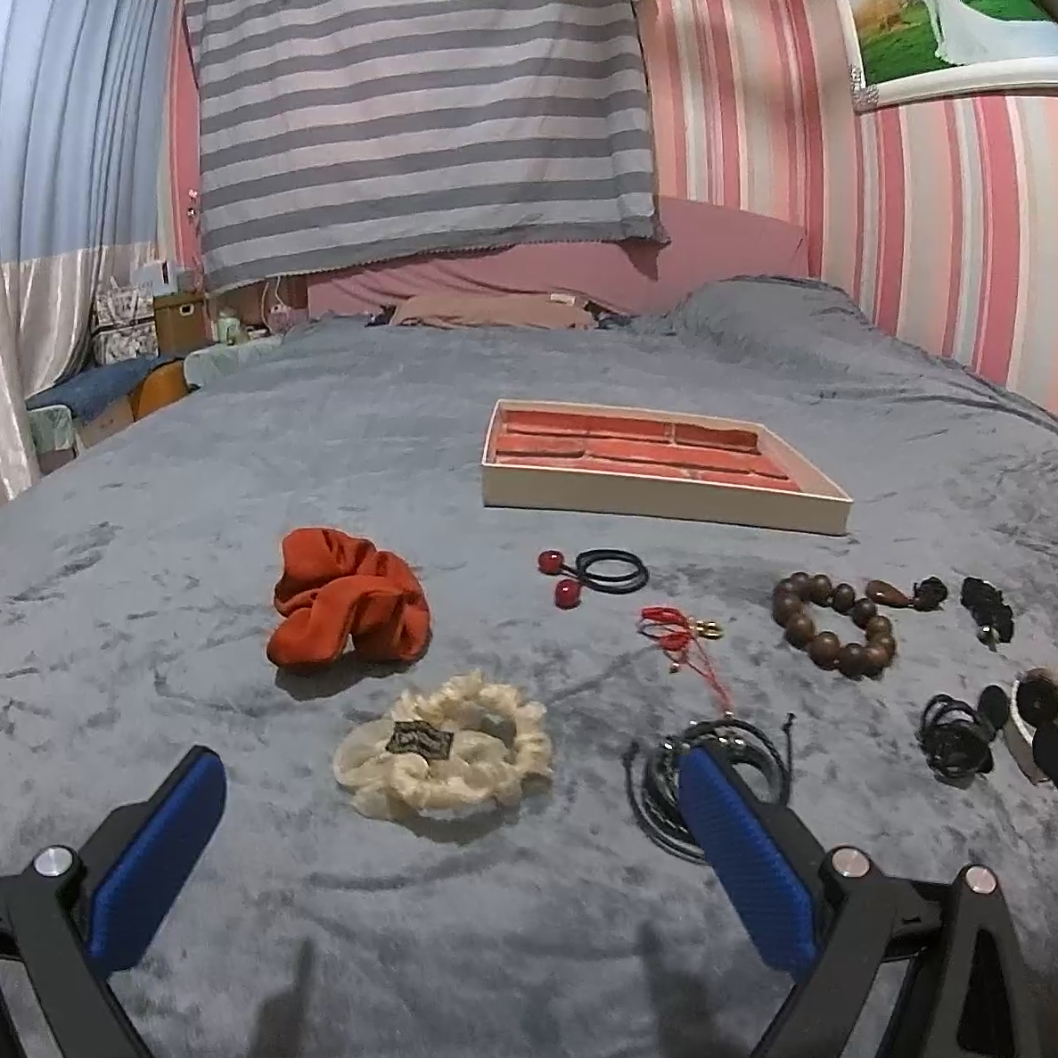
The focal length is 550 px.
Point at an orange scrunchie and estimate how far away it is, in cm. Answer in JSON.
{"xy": [340, 589], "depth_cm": 25.8}
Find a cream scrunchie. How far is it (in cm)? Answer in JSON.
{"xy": [390, 786], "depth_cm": 19.9}
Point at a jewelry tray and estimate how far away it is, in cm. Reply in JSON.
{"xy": [569, 444], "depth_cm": 58.1}
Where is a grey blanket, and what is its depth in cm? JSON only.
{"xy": [509, 983], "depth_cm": 13.7}
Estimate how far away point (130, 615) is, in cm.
31.7
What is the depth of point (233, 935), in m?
0.151
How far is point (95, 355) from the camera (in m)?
1.694
